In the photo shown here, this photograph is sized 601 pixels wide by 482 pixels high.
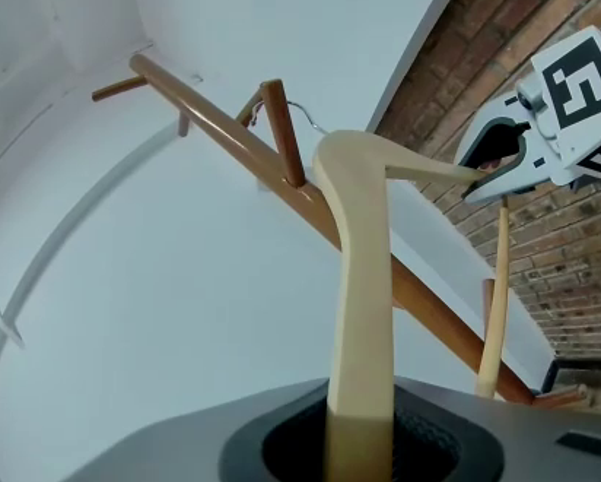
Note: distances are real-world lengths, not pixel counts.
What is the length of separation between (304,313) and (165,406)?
559 mm

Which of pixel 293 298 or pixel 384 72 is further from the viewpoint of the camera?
pixel 293 298

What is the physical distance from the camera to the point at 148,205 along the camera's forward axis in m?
0.797

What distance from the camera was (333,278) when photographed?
29.10 inches

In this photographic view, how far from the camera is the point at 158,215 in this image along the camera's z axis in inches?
30.89

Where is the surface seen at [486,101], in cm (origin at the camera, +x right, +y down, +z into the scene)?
(41.3, -35.5, 37.1)

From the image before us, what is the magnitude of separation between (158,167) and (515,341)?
1.611 meters

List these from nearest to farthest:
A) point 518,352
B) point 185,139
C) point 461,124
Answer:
point 461,124 < point 518,352 < point 185,139

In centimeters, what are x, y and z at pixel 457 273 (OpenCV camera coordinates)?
(55.0, 10.5, 64.6)

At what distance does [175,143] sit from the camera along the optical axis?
2.948ft

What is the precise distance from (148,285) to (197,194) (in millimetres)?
361

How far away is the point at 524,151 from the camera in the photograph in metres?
0.135

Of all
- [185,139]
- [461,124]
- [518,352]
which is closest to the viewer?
[461,124]

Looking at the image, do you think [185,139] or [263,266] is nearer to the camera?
[263,266]

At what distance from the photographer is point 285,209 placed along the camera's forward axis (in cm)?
82.6

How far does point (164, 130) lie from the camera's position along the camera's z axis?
863 mm

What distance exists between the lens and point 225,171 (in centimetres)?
86.2

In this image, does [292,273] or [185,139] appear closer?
[292,273]

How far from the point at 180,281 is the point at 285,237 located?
1.259ft

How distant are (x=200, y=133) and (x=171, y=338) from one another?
810mm

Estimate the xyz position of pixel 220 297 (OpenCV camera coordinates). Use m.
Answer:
(-0.262, 0.175, 0.700)

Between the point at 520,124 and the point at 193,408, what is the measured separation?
37.40 inches

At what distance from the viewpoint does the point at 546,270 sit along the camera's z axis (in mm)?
440
